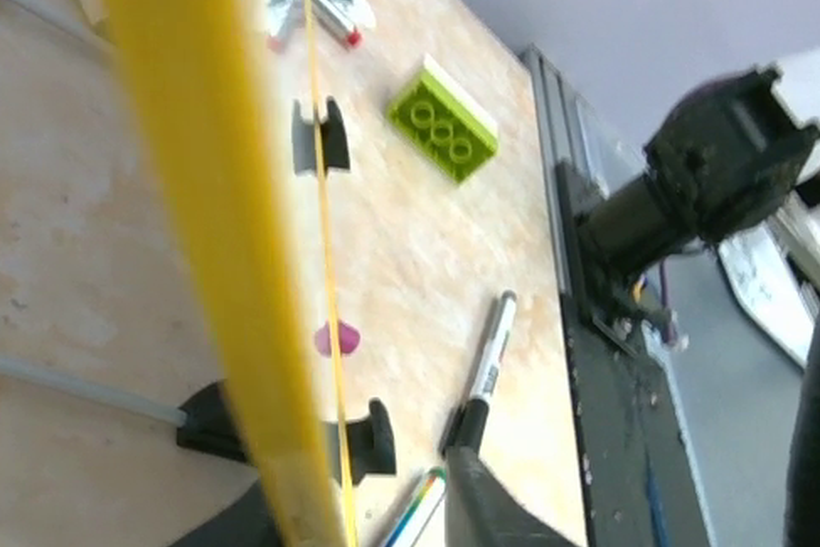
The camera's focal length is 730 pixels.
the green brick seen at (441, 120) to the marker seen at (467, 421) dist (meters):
0.20
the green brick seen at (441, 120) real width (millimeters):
41
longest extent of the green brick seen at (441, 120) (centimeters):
7
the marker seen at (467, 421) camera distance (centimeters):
31
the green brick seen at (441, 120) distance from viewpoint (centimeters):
43
